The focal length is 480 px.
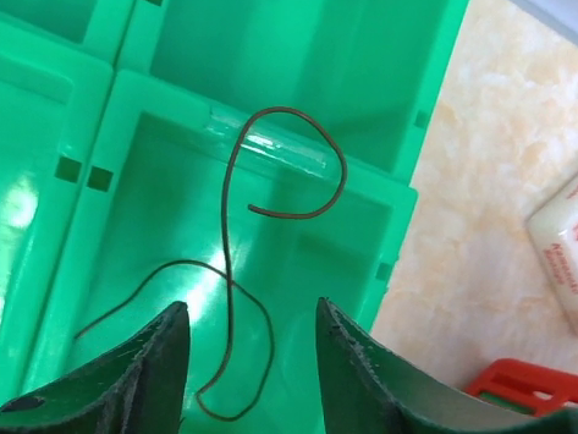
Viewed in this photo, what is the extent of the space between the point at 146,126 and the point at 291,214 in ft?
0.337

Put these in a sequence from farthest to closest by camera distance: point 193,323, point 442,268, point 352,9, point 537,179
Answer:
point 537,179 → point 442,268 → point 352,9 → point 193,323

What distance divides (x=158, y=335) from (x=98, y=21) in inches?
4.04

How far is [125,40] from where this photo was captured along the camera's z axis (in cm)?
15.4

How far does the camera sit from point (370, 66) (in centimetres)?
23.9

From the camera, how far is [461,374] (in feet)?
1.059

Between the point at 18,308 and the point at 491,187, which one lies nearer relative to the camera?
the point at 18,308

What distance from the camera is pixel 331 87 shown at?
26.5 centimetres

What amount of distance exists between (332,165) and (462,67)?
0.170 metres

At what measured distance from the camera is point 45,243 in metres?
0.144

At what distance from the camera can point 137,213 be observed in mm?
229

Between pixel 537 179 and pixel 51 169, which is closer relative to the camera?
pixel 51 169

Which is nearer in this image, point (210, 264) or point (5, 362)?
point (5, 362)

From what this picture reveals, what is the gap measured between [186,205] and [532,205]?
23.8cm

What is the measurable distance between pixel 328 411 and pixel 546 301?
288 millimetres

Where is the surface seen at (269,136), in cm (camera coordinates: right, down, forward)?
(-0.7, -2.8, 16.8)

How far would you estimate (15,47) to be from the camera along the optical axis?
0.137m

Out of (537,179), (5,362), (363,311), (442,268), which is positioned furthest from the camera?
(537,179)

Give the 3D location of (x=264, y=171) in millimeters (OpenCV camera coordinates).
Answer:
(-13, -23, 244)

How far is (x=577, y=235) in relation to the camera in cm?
31.2

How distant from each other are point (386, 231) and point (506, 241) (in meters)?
0.176

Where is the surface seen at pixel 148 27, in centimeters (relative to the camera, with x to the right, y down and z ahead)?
(-4.6, -6.1, 15.6)

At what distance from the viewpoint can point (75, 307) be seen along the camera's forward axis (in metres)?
0.148
